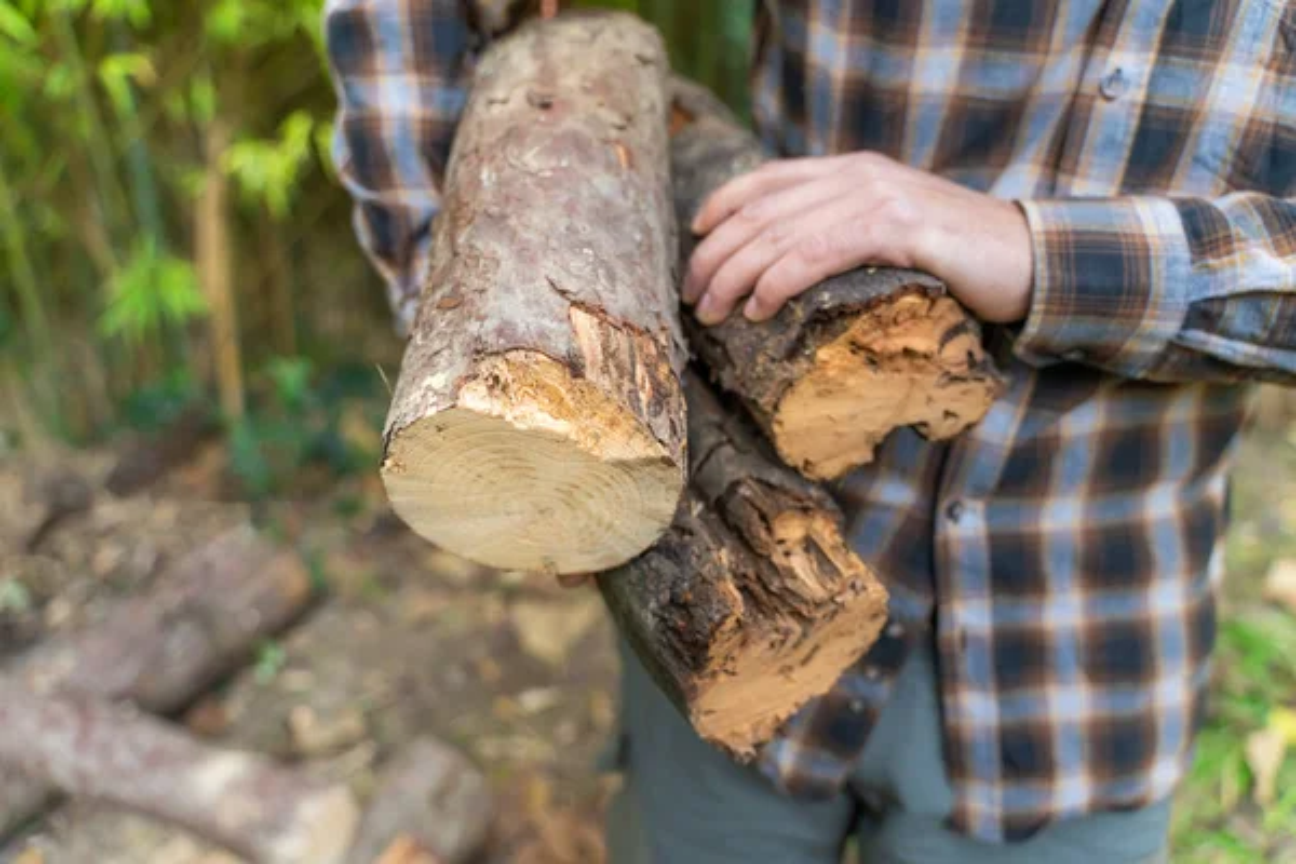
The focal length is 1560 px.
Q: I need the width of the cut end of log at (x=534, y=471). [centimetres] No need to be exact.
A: 13 cm
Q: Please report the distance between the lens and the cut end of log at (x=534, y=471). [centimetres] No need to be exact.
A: 69 cm
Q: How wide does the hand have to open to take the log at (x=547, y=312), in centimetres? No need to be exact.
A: 12 cm
